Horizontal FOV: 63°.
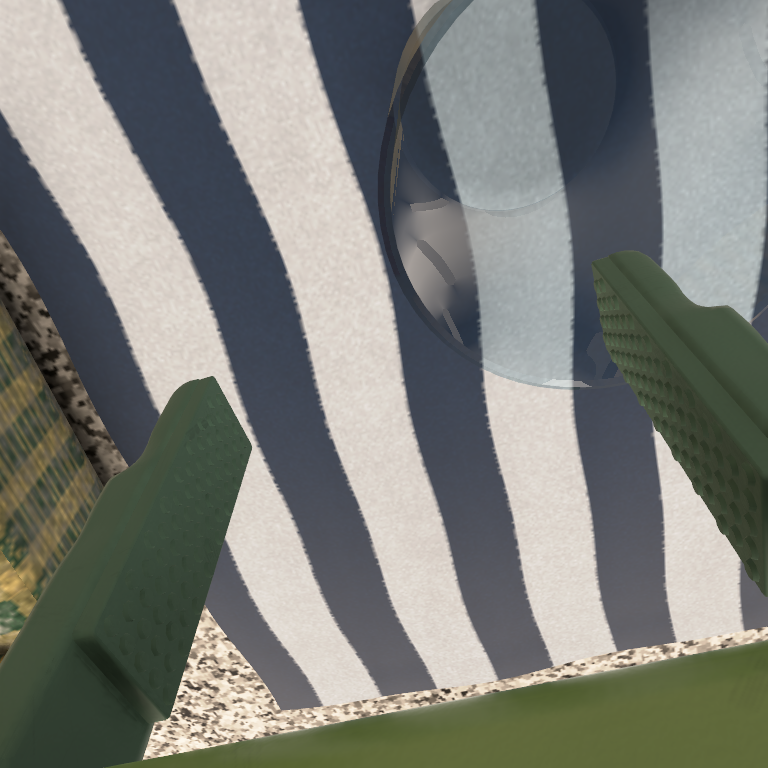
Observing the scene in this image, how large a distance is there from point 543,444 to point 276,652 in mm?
254

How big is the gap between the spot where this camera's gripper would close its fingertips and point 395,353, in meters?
0.186

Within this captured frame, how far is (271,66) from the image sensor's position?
0.262 metres

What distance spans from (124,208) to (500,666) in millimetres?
397

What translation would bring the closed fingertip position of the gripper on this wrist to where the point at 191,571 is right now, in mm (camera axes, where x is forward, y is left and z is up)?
(-33, 40, -40)

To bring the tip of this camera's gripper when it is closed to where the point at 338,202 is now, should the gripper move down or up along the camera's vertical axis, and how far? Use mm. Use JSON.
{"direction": "up", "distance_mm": 77}

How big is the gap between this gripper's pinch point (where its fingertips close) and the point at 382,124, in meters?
0.166

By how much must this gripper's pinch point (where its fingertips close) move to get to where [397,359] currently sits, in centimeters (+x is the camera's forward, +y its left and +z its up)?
(18.8, -0.2, 0.6)

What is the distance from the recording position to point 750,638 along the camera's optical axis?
0.452 metres

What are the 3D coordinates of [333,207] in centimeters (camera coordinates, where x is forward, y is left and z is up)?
(29.2, 2.3, 8.2)

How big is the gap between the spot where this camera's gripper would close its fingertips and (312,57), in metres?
0.175

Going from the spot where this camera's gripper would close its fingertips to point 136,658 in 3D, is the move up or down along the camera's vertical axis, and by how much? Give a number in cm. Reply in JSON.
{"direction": "down", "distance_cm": 4.7}

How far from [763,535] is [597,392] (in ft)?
0.911

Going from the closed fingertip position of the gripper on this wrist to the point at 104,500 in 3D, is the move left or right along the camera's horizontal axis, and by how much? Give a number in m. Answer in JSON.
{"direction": "left", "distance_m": 0.055}

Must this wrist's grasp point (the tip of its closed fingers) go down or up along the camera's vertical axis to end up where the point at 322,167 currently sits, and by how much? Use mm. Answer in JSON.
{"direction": "up", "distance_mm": 90}

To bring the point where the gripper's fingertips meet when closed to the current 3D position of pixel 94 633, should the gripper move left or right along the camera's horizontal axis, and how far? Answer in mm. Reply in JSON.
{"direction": "left", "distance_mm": 45}

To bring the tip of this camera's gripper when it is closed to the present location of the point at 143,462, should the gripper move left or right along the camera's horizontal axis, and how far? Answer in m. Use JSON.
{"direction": "left", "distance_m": 0.050}

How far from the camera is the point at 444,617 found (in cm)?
44.0

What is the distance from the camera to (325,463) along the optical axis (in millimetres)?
370

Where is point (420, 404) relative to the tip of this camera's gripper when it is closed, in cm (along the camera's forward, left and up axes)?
(20.3, -1.5, -1.8)
